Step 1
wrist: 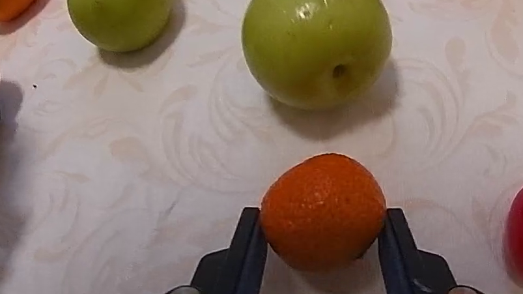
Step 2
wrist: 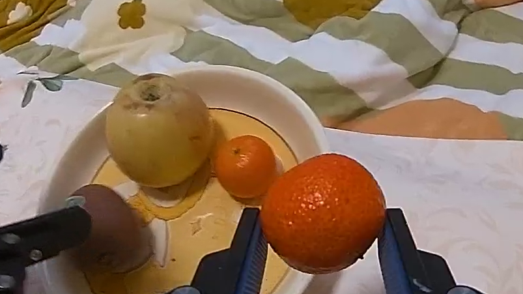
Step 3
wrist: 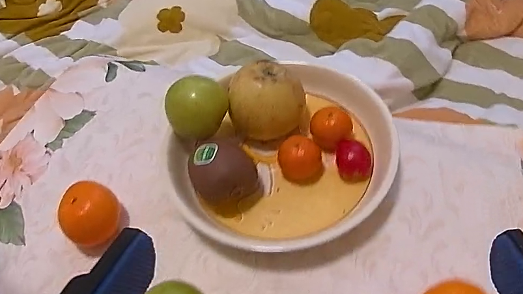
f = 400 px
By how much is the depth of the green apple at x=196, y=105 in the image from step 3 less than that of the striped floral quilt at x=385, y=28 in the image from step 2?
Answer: 197 mm
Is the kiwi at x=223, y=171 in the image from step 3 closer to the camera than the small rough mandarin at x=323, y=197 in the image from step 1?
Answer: No
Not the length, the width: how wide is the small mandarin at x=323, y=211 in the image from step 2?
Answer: Approx. 34 mm
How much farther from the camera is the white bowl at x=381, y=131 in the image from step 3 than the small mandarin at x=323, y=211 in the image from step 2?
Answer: 252 mm
